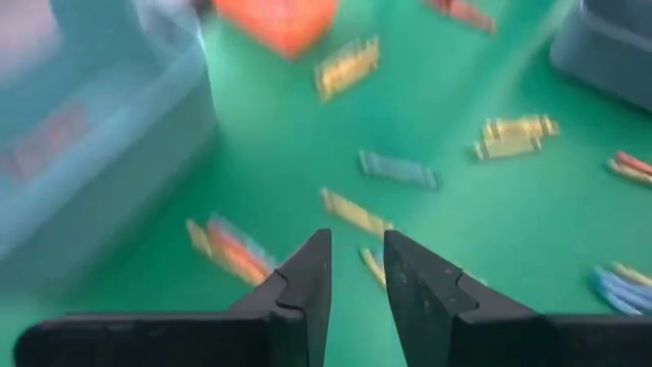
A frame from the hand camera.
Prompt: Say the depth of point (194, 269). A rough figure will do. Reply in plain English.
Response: Around 30 centimetres.

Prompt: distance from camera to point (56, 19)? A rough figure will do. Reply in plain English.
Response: It's 31 centimetres away.

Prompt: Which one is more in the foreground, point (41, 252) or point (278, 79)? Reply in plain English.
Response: Point (41, 252) is closer.

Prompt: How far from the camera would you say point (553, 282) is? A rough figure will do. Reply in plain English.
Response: It's roughly 31 centimetres from the lens.

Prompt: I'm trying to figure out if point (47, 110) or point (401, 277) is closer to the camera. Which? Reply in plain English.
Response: I'd say point (401, 277).

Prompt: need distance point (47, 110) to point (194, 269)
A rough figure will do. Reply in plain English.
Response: Roughly 23 centimetres.

